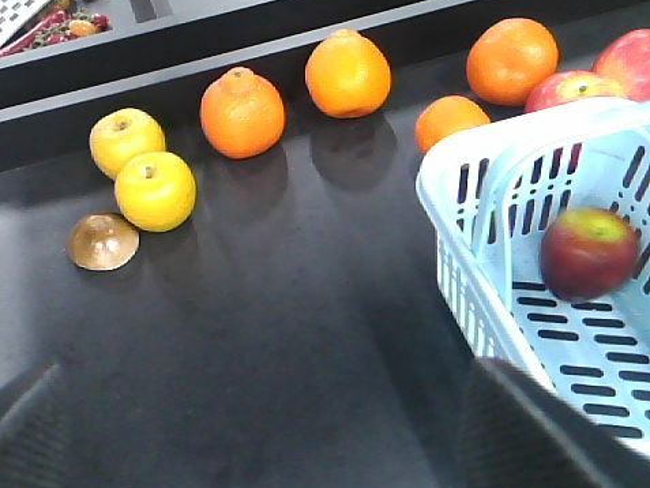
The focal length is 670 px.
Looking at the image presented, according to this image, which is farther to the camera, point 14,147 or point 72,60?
point 72,60

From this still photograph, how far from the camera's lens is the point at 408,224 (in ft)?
2.224

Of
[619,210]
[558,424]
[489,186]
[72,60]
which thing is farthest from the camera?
[72,60]

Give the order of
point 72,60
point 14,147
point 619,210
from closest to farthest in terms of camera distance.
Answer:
point 619,210, point 14,147, point 72,60

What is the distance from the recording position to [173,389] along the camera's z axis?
57.6cm

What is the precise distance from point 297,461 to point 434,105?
373mm

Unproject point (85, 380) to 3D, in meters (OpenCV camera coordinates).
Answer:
(-0.212, 0.121, 0.585)

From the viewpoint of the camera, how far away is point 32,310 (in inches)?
25.06

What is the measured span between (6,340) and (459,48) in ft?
2.012

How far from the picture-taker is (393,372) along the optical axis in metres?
0.577

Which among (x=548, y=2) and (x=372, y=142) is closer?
(x=372, y=142)

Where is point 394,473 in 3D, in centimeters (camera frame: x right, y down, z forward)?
(5.2, 17.4, 52.3)

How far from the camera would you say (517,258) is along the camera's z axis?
62.8 centimetres

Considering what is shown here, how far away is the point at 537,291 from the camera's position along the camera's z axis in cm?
61.6

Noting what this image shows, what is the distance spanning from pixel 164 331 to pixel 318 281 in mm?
151

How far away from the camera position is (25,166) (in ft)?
2.524

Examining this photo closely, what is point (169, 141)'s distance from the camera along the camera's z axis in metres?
0.780

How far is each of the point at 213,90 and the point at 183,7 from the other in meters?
0.317

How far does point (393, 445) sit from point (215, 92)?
0.400m

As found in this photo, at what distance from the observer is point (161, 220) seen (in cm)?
65.8

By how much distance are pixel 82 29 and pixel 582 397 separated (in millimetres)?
748

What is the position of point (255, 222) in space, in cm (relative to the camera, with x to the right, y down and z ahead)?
(-7.2, -2.2, 69.1)
